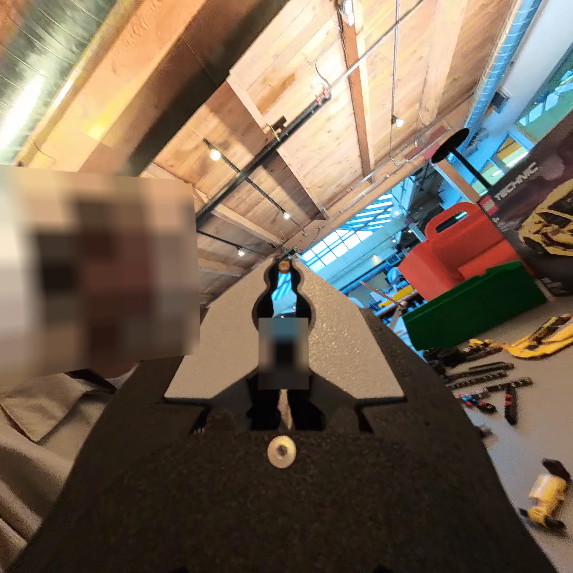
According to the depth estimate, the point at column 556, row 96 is 3.8 meters from the camera.
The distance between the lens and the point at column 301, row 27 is 2.3 meters.
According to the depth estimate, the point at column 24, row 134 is 1.4 meters from the camera.
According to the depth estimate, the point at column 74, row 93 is 1.5 meters from the camera.
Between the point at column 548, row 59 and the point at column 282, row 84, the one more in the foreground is the point at column 282, row 84.
